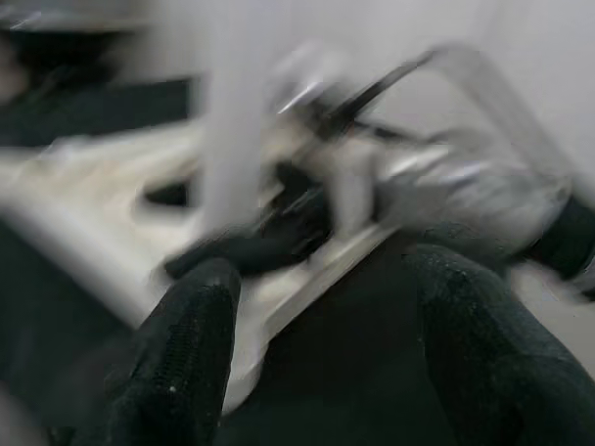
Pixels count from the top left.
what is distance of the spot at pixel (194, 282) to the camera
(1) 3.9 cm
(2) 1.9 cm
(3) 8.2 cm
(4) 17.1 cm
3
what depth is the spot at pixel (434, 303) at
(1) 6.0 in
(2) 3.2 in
2
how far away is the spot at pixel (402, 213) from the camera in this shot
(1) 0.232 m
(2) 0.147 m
1
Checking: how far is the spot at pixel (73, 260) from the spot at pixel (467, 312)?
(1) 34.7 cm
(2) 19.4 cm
1
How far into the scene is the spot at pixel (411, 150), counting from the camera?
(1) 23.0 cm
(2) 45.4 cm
1
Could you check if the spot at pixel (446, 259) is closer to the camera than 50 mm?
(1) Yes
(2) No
2
